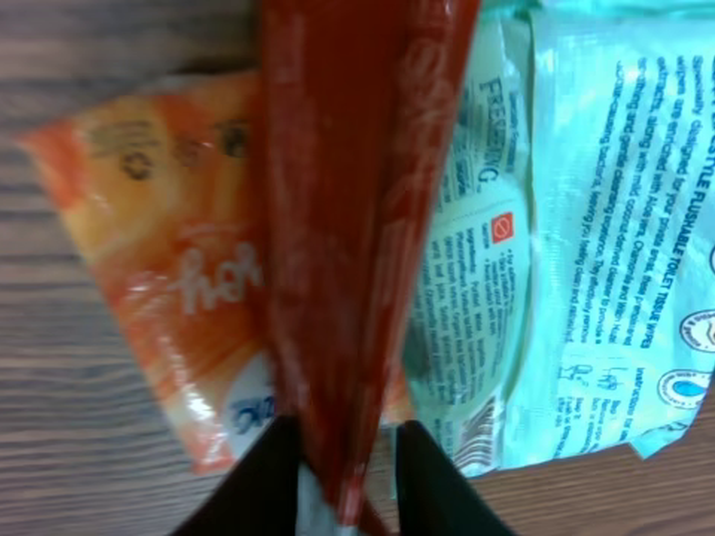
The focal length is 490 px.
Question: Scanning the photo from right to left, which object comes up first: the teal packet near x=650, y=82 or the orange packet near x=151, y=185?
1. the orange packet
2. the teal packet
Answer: 2

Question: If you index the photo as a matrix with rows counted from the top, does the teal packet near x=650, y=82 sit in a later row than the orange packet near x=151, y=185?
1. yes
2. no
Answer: 2

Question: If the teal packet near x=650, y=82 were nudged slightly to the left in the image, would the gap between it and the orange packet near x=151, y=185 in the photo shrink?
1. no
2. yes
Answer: 2

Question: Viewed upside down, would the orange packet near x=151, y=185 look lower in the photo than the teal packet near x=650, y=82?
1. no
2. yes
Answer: 1

